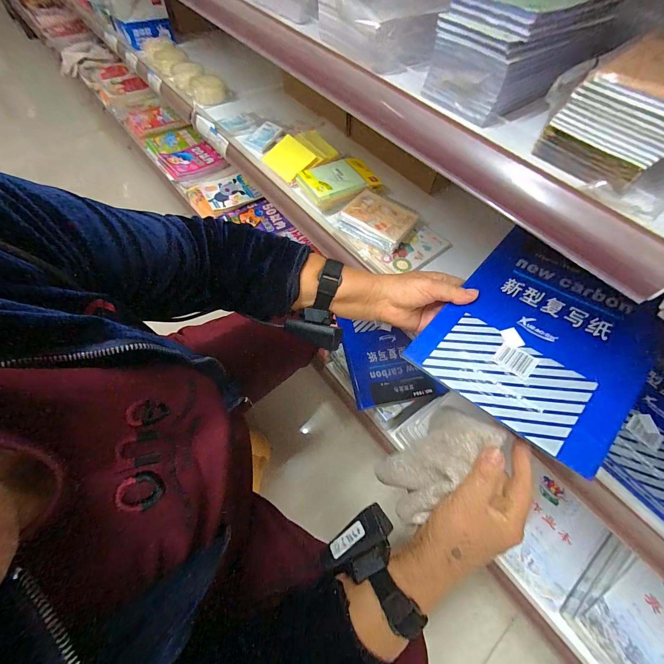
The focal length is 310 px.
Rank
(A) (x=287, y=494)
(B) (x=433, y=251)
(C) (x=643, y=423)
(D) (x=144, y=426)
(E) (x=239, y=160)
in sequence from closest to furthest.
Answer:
(D) (x=144, y=426) → (C) (x=643, y=423) → (B) (x=433, y=251) → (E) (x=239, y=160) → (A) (x=287, y=494)

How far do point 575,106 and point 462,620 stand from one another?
3.035 feet

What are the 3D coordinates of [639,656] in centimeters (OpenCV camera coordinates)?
(47.6, 50.3, 47.5)

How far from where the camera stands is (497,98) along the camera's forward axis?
0.871 ft

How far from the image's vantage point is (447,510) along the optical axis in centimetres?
27.3

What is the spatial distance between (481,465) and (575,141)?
0.278m

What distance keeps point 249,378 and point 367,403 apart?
24.4 cm

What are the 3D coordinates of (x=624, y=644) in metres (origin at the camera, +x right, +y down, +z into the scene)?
(0.460, 0.491, 0.482)

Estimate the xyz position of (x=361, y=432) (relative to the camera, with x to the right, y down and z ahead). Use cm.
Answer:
(7.9, 27.2, 82.8)

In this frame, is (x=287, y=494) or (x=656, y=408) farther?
(x=287, y=494)

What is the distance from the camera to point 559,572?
0.562m

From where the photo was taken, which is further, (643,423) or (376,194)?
(376,194)

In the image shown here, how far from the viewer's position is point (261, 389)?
0.611 m

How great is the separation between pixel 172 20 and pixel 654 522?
145.5cm

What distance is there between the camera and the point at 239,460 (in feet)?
1.445

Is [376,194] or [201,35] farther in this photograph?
[201,35]

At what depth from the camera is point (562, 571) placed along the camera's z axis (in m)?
0.563

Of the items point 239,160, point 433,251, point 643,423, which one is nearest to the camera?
point 643,423

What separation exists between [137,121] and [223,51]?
587 mm

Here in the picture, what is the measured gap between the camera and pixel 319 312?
14.49 inches

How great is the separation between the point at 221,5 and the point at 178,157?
781mm

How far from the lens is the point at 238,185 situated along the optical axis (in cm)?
96.3

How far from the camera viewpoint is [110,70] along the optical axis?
4.925ft
